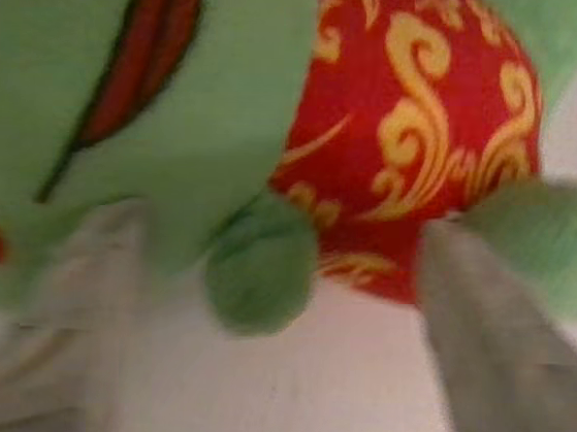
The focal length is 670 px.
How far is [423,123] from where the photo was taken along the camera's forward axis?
0.476 feet

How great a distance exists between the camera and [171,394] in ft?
0.515

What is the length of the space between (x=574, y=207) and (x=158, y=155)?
90 millimetres

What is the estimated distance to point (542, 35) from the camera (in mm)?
168

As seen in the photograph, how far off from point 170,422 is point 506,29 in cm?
12.0

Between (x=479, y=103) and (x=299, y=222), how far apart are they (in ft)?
0.162

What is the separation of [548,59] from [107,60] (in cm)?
10.6

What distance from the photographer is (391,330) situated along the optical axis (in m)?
0.174

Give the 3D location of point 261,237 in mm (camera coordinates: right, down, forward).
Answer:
(-6, 5, 139)

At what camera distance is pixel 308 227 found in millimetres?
144

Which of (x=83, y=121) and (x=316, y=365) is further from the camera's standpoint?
(x=316, y=365)

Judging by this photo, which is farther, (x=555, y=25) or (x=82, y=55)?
(x=555, y=25)

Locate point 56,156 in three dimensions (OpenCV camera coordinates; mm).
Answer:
(-45, -12, 127)

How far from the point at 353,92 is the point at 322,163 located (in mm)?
16

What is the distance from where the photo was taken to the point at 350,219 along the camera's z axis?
0.492 ft

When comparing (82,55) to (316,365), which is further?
(316,365)

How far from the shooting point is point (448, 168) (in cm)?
15.4

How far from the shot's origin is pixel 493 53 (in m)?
0.157

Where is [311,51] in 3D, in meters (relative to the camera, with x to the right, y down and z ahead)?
(0.004, -0.033, 0.139)

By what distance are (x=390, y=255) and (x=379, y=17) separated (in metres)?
0.052

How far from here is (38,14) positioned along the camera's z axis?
122 millimetres
